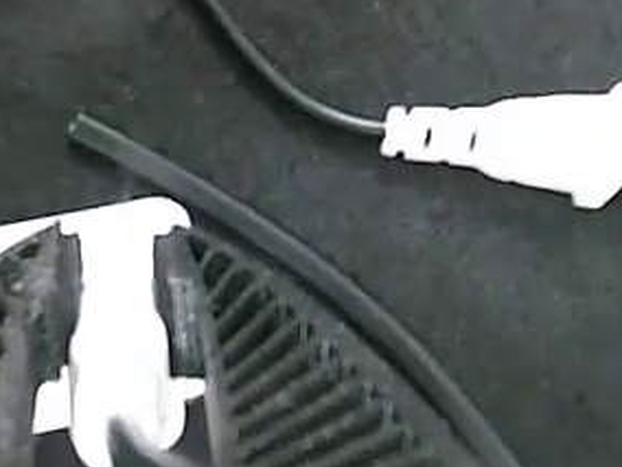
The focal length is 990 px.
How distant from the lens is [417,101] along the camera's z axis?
173 mm

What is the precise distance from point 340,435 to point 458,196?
8.4 cm

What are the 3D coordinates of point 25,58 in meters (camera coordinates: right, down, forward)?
(-0.047, -0.028, 0.157)

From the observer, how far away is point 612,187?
0.168 metres

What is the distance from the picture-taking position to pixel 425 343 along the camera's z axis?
0.565 feet

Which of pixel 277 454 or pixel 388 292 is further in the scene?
pixel 388 292

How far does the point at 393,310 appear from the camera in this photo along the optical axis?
0.561ft

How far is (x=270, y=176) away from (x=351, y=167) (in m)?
0.014

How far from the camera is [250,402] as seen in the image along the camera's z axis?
10.2 cm

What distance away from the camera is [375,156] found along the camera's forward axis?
0.170 meters

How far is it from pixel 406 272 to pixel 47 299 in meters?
0.073

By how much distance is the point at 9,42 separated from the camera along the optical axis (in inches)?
6.17

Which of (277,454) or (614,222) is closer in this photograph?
(277,454)

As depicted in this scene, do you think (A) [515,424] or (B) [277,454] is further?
(A) [515,424]

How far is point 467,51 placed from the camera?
0.574 feet

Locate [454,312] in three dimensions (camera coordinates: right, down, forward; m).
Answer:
(0.024, 0.013, 0.173)

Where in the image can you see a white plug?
(121, 347)
